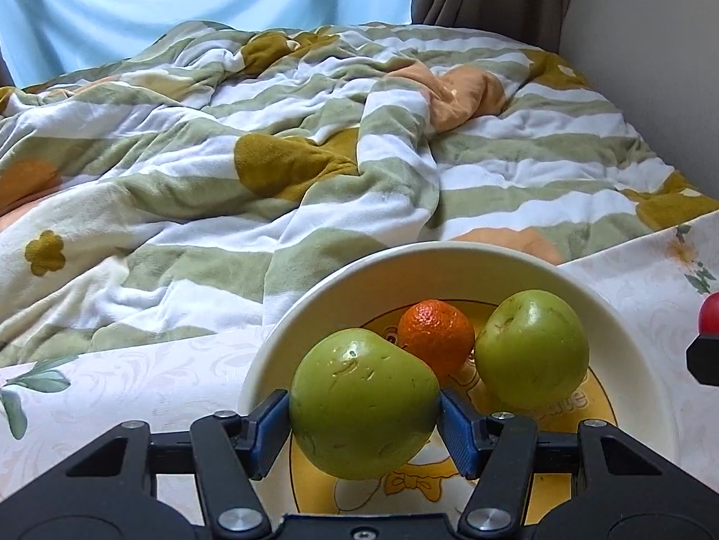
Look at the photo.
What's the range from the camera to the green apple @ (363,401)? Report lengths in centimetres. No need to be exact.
12 centimetres.
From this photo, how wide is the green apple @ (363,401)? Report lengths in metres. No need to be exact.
0.05 metres.
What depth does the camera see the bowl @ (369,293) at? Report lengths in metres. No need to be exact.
0.20 metres.
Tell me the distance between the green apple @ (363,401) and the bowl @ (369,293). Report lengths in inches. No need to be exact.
3 inches.
